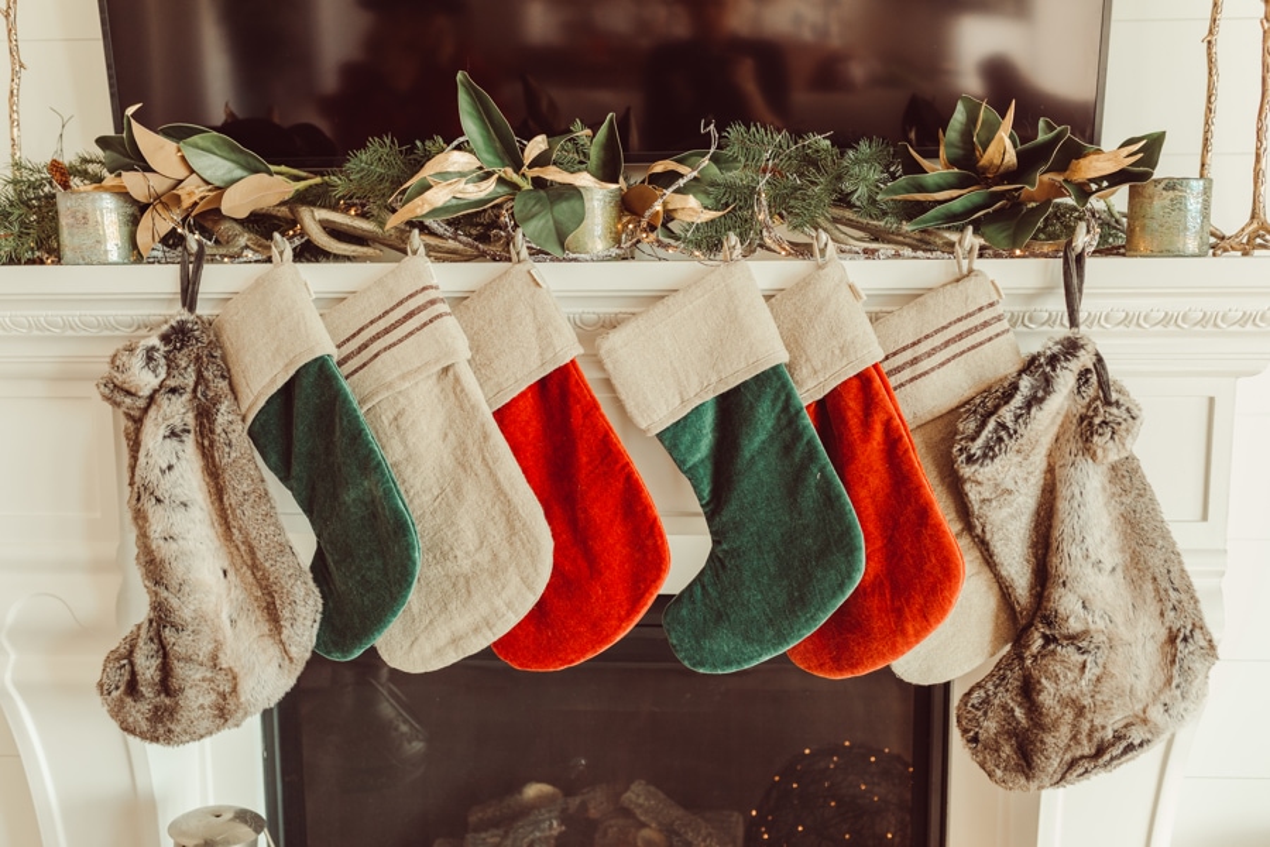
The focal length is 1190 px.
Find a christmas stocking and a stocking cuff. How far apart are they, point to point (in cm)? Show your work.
Christmas stocking: at (1073, 580), depth ≈ 125.7 cm
Stocking cuff: at (692, 347), depth ≈ 131.3 cm
Gap across the image ≈ 47.2 cm
Depth gap = 131.3 - 125.7 = 5.6 cm
Straight-line distance = sqrt(gap across the image^2 + depth gap^2) = sqrt(47.2^2 + 5.6^2) = 47.5 cm
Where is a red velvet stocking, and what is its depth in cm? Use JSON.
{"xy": [868, 482], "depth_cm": 131.8}
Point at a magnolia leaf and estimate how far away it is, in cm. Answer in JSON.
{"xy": [442, 198], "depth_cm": 128.0}
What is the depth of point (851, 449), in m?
1.316
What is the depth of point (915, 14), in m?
1.380
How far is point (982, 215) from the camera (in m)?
1.319
